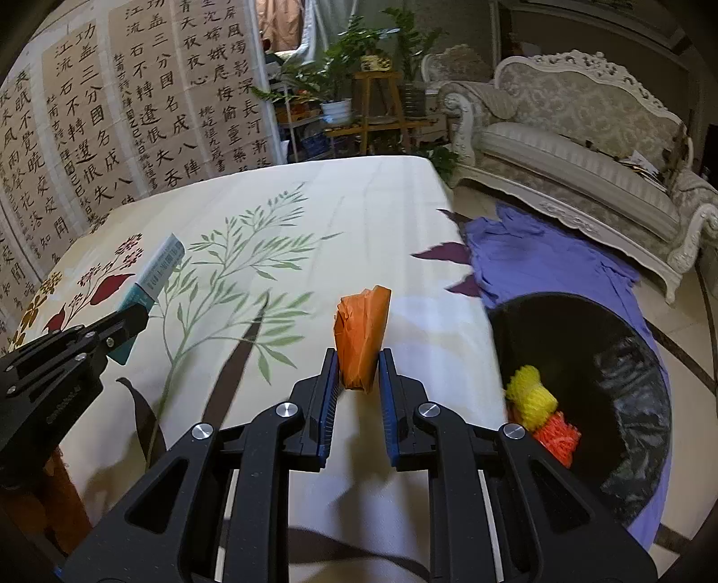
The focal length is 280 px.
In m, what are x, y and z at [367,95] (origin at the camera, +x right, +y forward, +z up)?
(0.034, 1.069, 0.913)

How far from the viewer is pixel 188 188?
1.444ft

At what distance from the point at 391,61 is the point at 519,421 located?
4.840 ft

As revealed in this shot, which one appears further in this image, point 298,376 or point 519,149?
point 519,149

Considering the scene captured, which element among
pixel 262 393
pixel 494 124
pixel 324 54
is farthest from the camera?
pixel 494 124

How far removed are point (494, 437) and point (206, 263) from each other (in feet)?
0.884

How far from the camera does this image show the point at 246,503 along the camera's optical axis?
0.139 feet

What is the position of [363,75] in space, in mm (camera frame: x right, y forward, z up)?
(18, 1017, 1010)

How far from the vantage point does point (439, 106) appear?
1.411m

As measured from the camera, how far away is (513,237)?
48.43 inches

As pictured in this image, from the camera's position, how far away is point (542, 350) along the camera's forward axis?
0.929ft

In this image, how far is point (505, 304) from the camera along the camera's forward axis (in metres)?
0.260

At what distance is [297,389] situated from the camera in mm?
93

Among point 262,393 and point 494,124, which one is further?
point 494,124

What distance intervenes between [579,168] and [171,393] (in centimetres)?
161.2

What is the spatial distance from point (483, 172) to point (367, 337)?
168.0 centimetres

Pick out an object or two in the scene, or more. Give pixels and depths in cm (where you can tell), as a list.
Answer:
- calligraphy screen (112,112)
- white sofa (583,148)
- crumpled orange paper (361,334): 12.0 cm
- black trash bin (628,359)
- purple cloth (552,265): 106.5 cm

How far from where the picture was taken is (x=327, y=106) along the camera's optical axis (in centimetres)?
112.7
